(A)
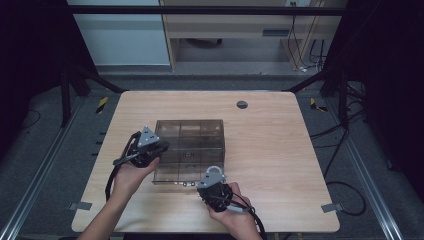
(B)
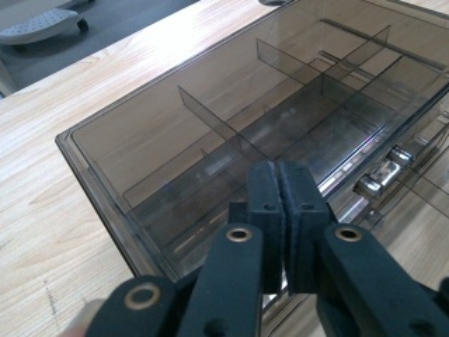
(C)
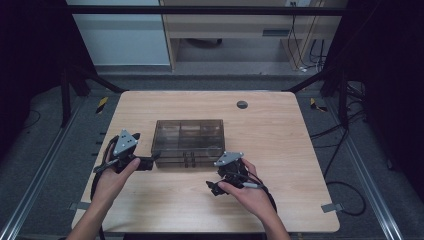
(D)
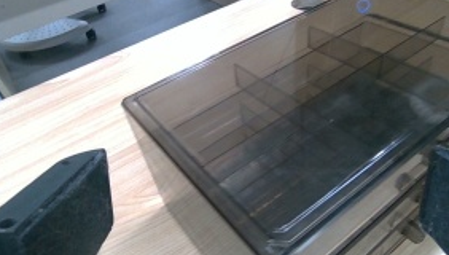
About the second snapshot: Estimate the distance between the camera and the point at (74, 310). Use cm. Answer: approx. 21.8 cm
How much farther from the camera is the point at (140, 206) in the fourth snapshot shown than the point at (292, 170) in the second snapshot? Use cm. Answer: 16.6 cm
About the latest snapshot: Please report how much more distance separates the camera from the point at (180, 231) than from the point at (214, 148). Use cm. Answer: approx. 8.6 cm
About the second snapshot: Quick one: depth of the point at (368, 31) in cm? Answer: approx. 22.4 cm
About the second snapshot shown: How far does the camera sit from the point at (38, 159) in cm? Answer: approx. 31.3 cm
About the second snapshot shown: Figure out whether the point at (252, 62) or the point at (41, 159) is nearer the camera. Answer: the point at (252, 62)
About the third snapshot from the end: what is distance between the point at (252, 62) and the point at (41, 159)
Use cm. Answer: approx. 23.1 cm
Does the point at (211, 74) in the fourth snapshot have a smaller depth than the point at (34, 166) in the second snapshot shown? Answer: yes
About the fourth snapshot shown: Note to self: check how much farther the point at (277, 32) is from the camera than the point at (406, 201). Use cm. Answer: approx. 6.9 cm
